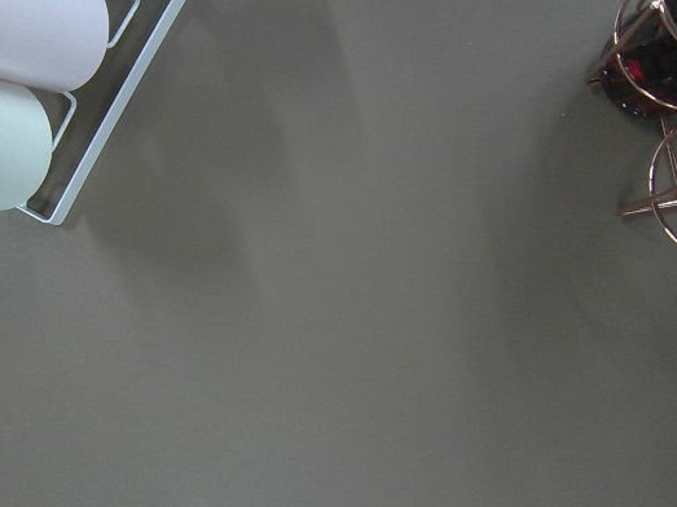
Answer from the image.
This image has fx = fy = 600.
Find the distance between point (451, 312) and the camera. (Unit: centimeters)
Close to 39.7 cm.
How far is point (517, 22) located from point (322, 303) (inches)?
9.1 in
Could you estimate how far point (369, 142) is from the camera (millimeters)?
Point (369, 142) sits about 412 mm away.
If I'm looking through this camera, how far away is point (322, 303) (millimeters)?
406 mm or so.
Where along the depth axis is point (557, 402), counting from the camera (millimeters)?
Its depth is about 386 mm.
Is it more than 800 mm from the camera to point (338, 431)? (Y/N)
N
